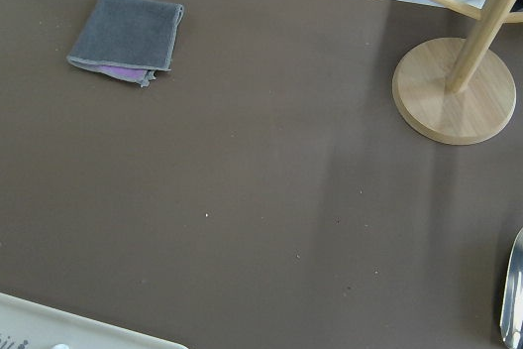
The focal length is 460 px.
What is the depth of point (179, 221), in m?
0.518
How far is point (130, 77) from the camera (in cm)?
58.7
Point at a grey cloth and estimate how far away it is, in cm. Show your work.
Position in the image: (126, 40)
Opposite edges: (84, 26), (172, 48)
Span in the image = √((172 - 84)² + (48 - 26)²) = 91 px
True span ≈ 12.6 cm
Depth = focal length · true span / span in the image = 460 · 12.6 / 91 = 63.7 cm
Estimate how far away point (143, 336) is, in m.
0.462
